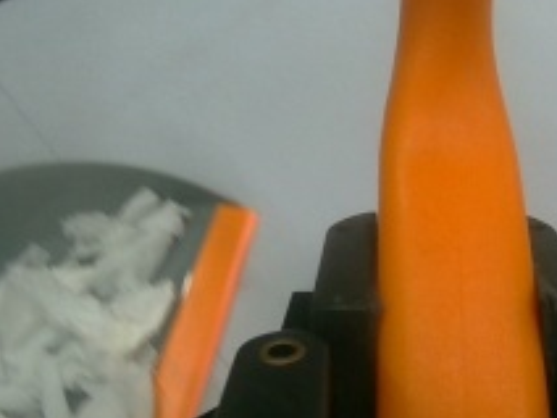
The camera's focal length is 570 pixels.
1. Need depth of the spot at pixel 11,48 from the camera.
37.7 cm
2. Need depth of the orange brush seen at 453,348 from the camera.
7.2 cm
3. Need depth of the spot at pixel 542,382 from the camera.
6.9 cm
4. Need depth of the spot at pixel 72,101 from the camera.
33.1 cm
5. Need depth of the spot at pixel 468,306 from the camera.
7.5 cm
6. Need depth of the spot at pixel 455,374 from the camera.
7.0 cm
